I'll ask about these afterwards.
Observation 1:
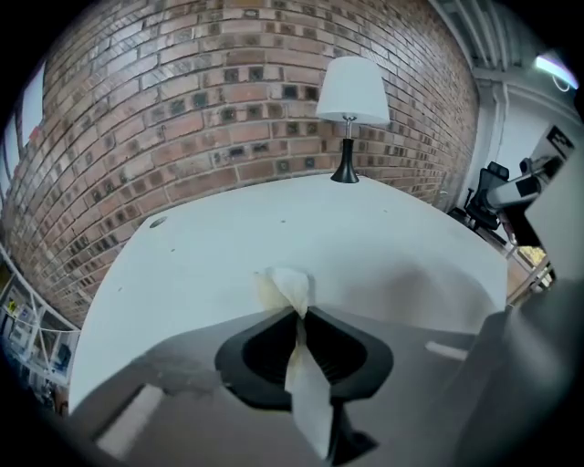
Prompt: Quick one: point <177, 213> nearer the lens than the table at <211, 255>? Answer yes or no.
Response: no

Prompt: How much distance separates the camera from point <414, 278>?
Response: about 5.3 inches

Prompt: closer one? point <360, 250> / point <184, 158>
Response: point <360, 250>

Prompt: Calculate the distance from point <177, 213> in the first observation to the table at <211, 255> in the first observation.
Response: about 10.6 inches

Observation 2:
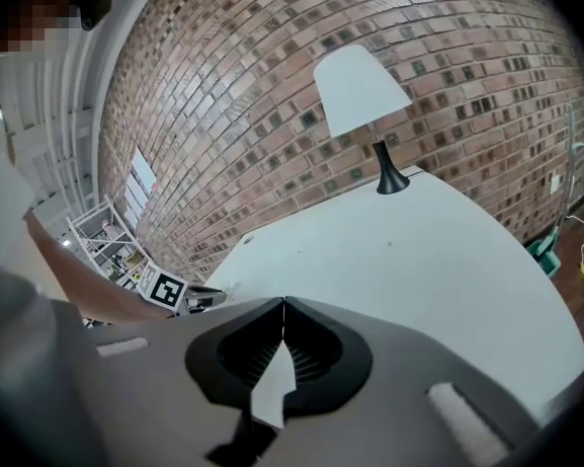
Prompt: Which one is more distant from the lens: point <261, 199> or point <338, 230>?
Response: point <261, 199>

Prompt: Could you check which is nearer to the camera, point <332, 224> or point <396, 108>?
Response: point <396, 108>

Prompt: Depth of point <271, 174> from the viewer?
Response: about 22.7 inches

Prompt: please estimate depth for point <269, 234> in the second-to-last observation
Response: about 8.5 inches

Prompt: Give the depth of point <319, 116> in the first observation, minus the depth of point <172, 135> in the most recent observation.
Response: -9.1 inches

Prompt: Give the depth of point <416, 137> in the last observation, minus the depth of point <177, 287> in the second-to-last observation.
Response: 8.9 inches

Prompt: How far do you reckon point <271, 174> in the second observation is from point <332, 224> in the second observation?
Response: about 12.9 inches

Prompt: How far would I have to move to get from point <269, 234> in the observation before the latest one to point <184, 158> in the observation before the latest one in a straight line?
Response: about 14.9 inches

